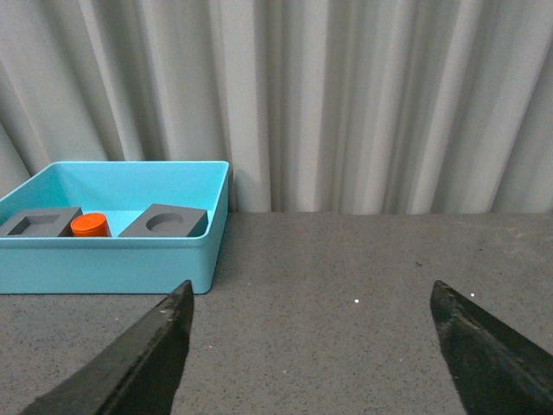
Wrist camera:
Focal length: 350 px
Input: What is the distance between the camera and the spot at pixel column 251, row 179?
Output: around 64.0 centimeters
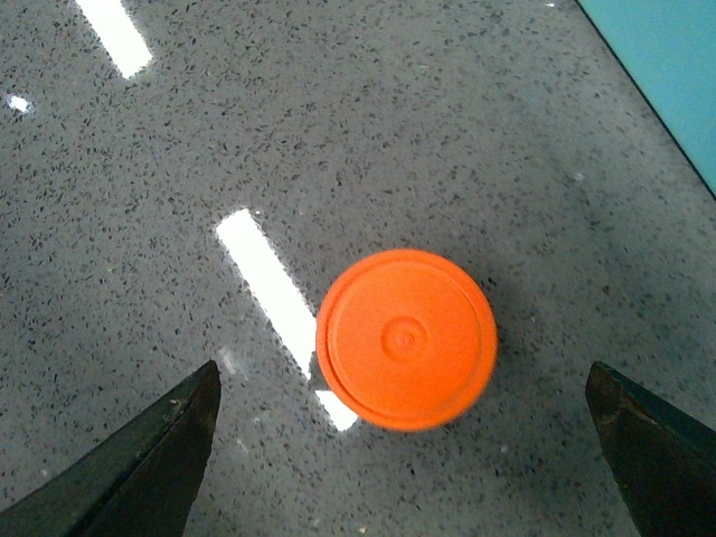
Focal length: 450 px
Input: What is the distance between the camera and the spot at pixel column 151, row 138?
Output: around 20.2 centimeters
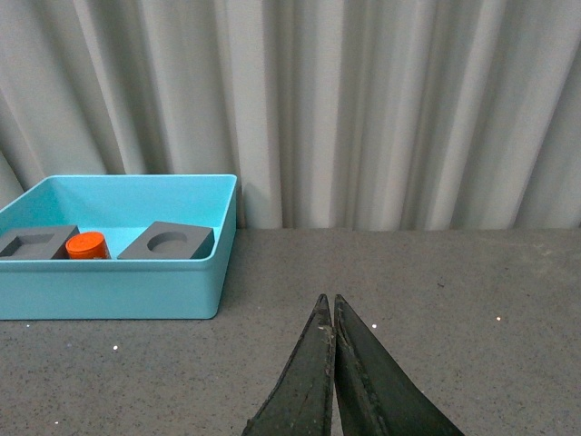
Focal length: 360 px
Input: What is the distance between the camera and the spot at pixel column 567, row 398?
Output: around 36.8 centimeters
